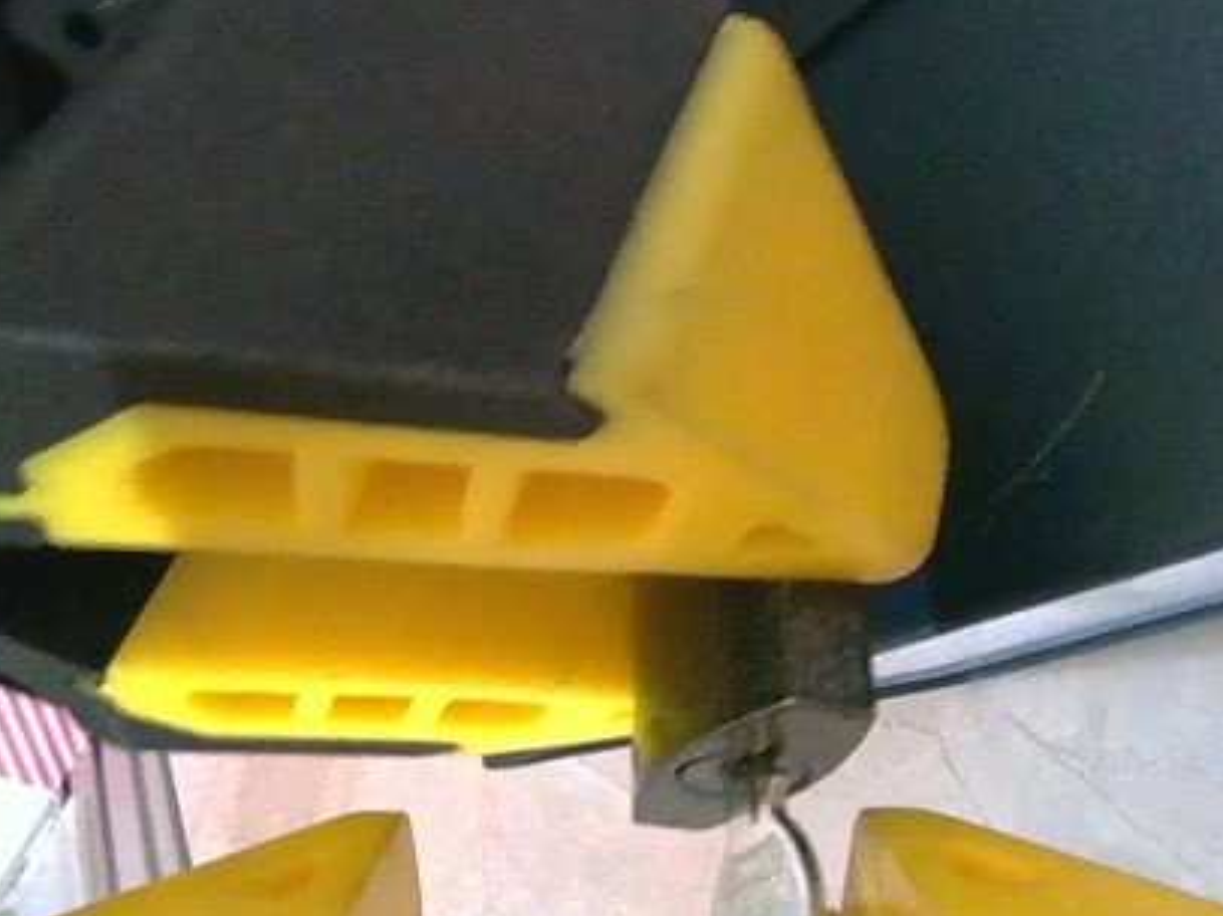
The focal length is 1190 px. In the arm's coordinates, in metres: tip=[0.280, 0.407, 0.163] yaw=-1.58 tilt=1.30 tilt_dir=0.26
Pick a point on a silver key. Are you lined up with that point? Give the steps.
Silver key: at (763, 905)
Where the gripper would land if lowered straight down: (631, 869)
Gap right in the image ≈ 0.006 m
Gap up in the image ≈ -0.002 m
Image right, in the arm's axes = (cos(yaw), sin(yaw)) = (cos(-1.58), sin(-1.58)) = (-0.009, -1.000)
Image up, in the arm's axes = (-sin(yaw), cos(yaw)) = (1.000, -0.009)
Move = gap right × image right + gap up × image up = 0.006 × (-0.009, -1.000) + (-0.002) × (1.000, -0.009) = (-0.002, -0.006) m
Goal = tip + move = (0.280, 0.407) + (-0.002, -0.006) = (0.278, 0.401) m
Length of the move = √((-0.002)² + (-0.006)²) = 0.006 m
Lined up (within 0.02 m)? 0.006 < 0.02, so yes
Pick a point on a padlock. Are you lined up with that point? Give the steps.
Padlock: at (754, 667)
Where the gripper would land if lowered straight down: (631, 869)
Gap right in the image ≈ 0.017 m
Gap up in the image ≈ 0.009 m
Image right, in the arm's axes = (cos(yaw), sin(yaw)) = (cos(-1.58), sin(-1.58)) = (-0.009, -1.000)
Image up, in the arm's axes = (-sin(yaw), cos(yaw)) = (1.000, -0.009)
Move = gap right × image right + gap up × image up = 0.017 × (-0.009, -1.000) + 0.009 × (1.000, -0.009) = (0.009, -0.017) m
Goal = tip + move = (0.280, 0.407) + (0.009, -0.017) = (0.289, 0.390) m
Length of the move = √(0.009² + (-0.017)²) = 0.019 m
Lined up (within 0.02 m)? 0.019 < 0.02, so yes
